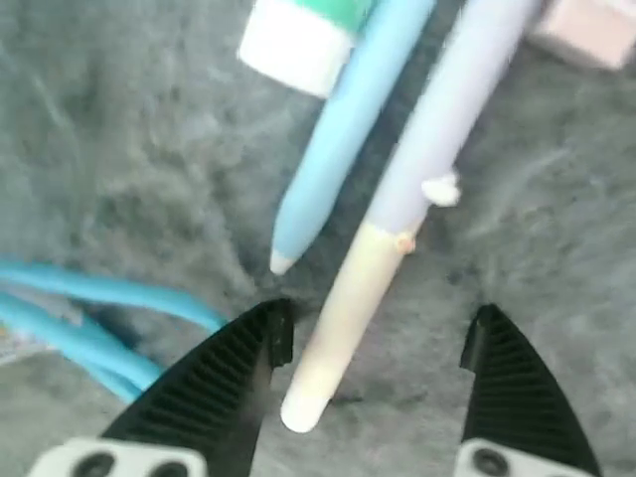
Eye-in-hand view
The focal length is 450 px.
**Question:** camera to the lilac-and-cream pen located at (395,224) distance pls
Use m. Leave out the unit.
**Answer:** 0.106

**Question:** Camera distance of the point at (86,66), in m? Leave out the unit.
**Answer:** 0.106

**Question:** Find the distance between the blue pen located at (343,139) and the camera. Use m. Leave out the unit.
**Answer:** 0.102

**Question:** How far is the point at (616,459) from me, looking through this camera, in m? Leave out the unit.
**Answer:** 0.135

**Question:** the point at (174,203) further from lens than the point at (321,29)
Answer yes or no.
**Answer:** Yes

